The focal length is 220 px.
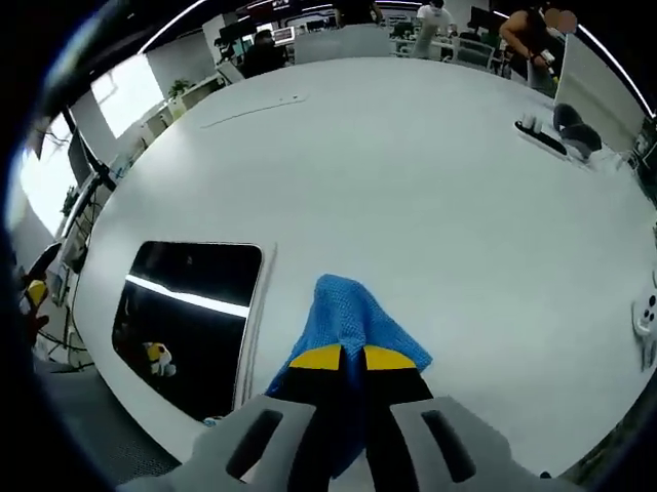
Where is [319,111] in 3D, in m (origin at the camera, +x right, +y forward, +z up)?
(-0.033, 0.308, 0.233)

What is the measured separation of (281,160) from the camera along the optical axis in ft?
0.790

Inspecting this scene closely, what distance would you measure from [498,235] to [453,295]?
0.255ft

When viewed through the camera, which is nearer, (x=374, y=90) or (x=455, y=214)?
(x=455, y=214)

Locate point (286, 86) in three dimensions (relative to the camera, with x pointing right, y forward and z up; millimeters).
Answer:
(-138, 434, 427)

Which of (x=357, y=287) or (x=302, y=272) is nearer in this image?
(x=357, y=287)

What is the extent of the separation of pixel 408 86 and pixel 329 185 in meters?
0.359

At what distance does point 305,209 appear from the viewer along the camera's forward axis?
0.193m

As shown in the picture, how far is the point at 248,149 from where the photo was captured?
0.272m

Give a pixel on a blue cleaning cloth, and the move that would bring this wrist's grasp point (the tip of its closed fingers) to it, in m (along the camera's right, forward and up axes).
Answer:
(349,323), offset (-0.006, -0.012, 0.015)

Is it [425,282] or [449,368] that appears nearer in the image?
[449,368]

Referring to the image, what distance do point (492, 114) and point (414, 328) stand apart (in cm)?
42.3

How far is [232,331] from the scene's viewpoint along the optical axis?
0.138m

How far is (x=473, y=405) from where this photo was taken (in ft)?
0.312

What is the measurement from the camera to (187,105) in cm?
233.8

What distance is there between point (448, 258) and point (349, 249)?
3.04 inches

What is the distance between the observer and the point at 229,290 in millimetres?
156

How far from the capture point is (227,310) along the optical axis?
147 mm
